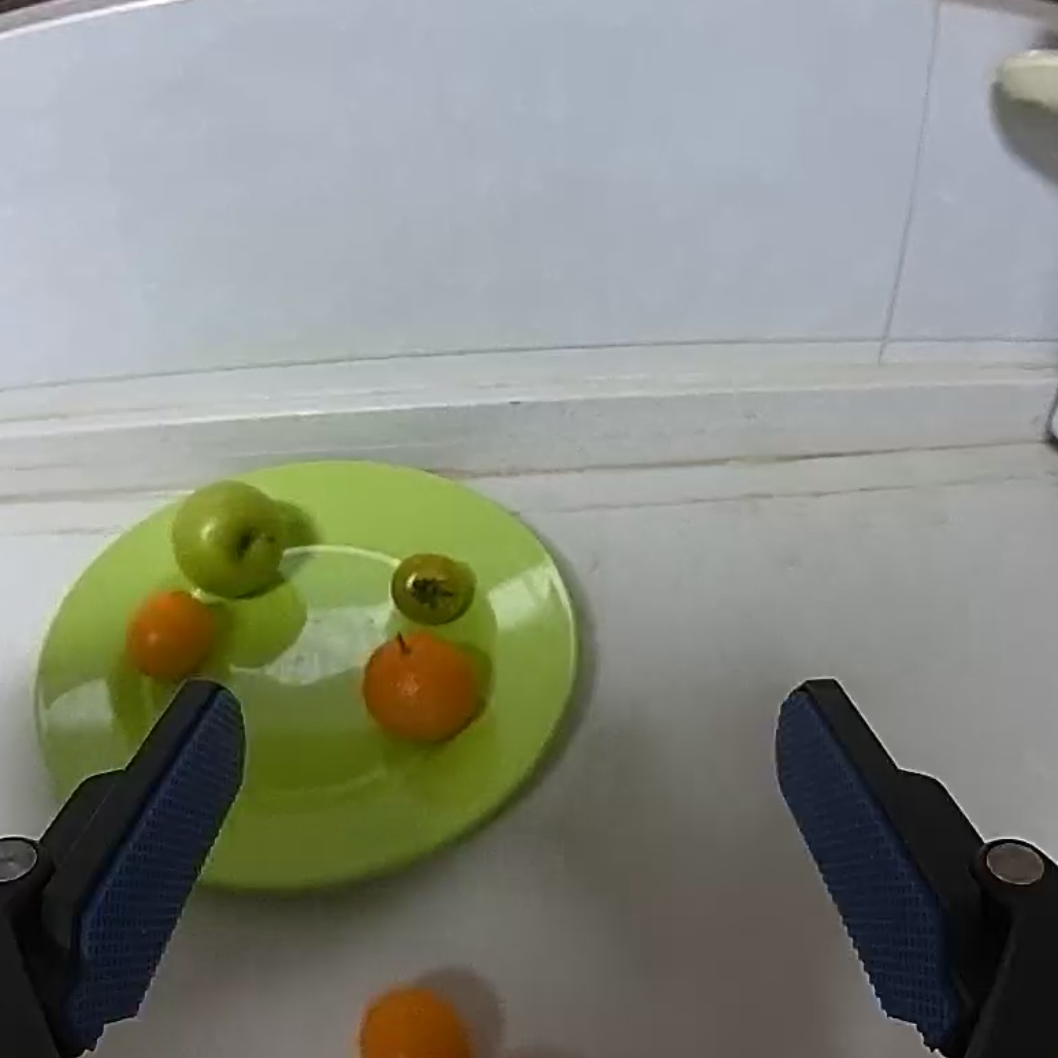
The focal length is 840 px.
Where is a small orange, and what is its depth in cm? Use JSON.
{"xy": [171, 634], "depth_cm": 31.3}
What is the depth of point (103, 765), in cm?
27.3
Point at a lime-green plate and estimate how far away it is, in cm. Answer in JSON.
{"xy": [513, 747], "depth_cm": 28.1}
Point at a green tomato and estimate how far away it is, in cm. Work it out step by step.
Pixel: (431, 586)
Opposite edges: (390, 590), (476, 590)
Apparent size = 476 - 390 = 86 px
True size ≈ 3.5 cm
Depth = focal length × true size / apparent size = 840 × 3.5 / 86 = 34.2 cm
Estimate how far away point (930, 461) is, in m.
0.44
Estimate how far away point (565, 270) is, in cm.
39.0
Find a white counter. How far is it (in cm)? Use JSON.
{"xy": [773, 556], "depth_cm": 38.3}
